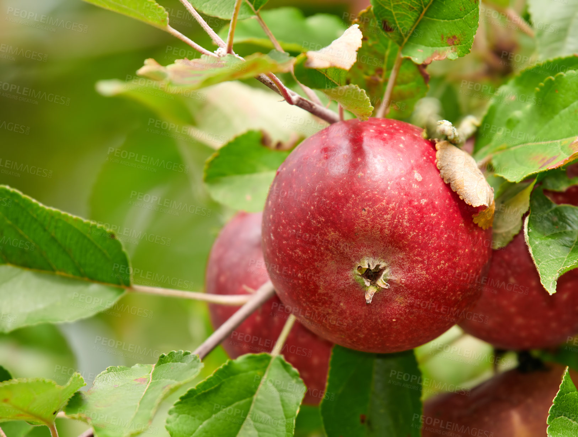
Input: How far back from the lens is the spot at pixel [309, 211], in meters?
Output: Approximately 0.276 m.
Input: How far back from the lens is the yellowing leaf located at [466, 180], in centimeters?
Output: 27.6 cm from the camera.
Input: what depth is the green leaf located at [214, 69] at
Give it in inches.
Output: It's about 9.8 in away.
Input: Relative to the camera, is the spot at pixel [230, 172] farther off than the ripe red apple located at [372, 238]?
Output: Yep.
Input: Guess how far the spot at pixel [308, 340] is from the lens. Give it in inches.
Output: Close to 14.5 in.
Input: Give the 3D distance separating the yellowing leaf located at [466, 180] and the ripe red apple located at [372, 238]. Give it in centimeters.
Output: ~3.6 cm
